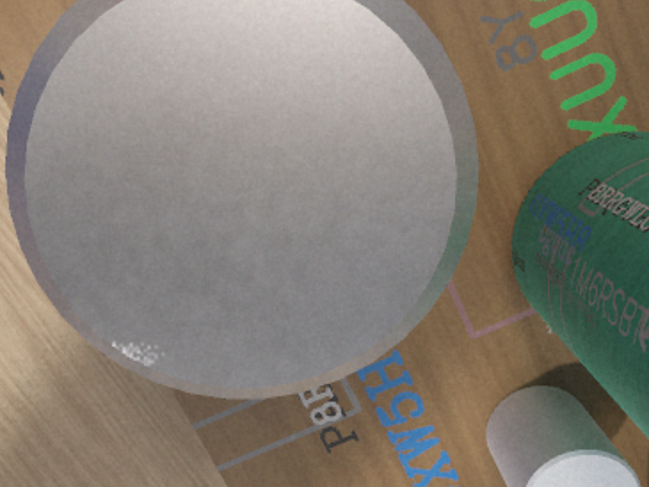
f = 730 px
Q: Of the spot at [212, 87] and the spot at [507, 47], which sits deeper in the scene?
A) the spot at [507, 47]
B) the spot at [212, 87]
A: A) the spot at [507, 47]
Q: How far would I have to move to get from the spot at [118, 468] to the cylinder near [562, 470] in a straight line?
A) 0.08 m
B) 0.14 m
A: B) 0.14 m
Q: Does the spot at [192, 272] or the cylinder near [562, 470] sit farther from the camera?
A) the spot at [192, 272]
B) the cylinder near [562, 470]
A: B) the cylinder near [562, 470]
Q: The spot at [118, 468] vs the spot at [351, 345], which is nearer the lens?
A) the spot at [351, 345]
B) the spot at [118, 468]
A: A) the spot at [351, 345]
Q: Tell me if the spot at [105, 102] is nearer to the camera than 0.13 m.
A) No
B) Yes
A: B) Yes
Q: Give the depth of the spot at [464, 116] relative to the camera.
A) 0.21 m
B) 0.88 m
C) 0.10 m
D) 0.43 m
A: C) 0.10 m
Q: Can you estimate how far the spot at [464, 116] is from the spot at [105, 102]?
A) 0.05 m
B) 0.02 m
A: A) 0.05 m
